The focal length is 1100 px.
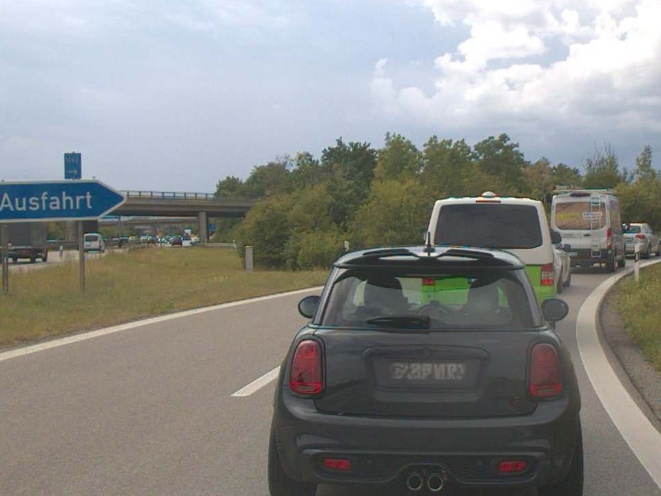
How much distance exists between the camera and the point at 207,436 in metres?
8.38

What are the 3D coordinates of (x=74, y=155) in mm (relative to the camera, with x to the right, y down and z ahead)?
(-6488, -2260, 28792)

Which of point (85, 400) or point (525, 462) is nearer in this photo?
point (525, 462)

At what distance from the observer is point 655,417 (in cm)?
904

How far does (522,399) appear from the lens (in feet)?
19.0

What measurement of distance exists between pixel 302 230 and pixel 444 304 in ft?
177

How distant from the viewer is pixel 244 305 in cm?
2193

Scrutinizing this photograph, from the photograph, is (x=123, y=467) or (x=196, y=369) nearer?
(x=123, y=467)

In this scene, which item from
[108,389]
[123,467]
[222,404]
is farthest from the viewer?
[108,389]

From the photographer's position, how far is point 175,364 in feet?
42.2

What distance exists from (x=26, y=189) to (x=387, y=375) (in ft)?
79.5

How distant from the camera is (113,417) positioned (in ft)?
30.5

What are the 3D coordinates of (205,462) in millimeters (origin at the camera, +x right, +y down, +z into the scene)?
(-822, 1348, 7421)

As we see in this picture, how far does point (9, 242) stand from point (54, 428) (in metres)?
55.6

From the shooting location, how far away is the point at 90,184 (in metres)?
28.6

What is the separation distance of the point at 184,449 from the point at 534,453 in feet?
10.1

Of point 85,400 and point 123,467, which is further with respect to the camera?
point 85,400

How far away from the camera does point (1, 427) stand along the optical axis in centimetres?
899

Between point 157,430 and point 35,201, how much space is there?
20963mm

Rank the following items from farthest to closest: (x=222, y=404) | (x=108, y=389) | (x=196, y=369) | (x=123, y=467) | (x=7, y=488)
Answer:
(x=196, y=369)
(x=108, y=389)
(x=222, y=404)
(x=123, y=467)
(x=7, y=488)

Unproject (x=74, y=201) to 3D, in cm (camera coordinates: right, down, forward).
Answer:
(-645, -111, 2862)

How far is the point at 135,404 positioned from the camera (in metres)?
9.96

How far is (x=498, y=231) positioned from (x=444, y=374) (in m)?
11.4
